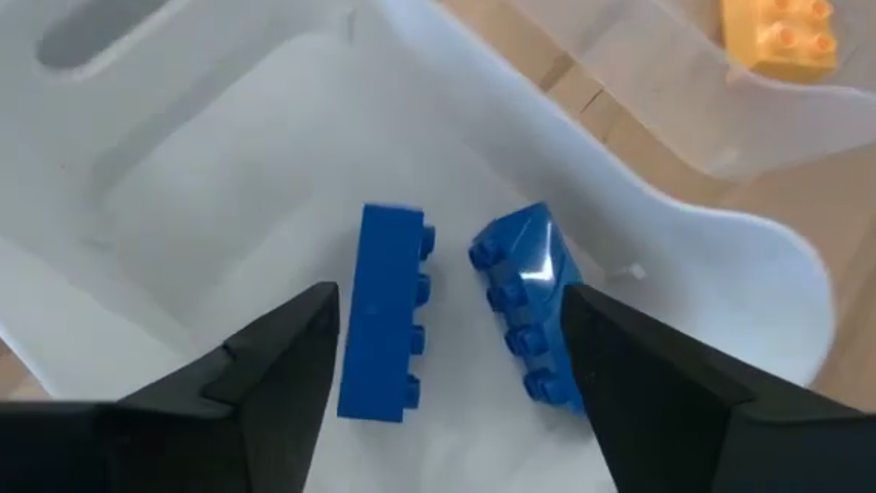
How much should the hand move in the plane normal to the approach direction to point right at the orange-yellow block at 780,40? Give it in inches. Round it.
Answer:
5 in to the right, then 2 in up
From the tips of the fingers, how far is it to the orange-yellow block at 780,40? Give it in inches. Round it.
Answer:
Around 7 in
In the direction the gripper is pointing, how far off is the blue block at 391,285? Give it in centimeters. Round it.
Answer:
Around 4 cm
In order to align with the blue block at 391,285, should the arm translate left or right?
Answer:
Left
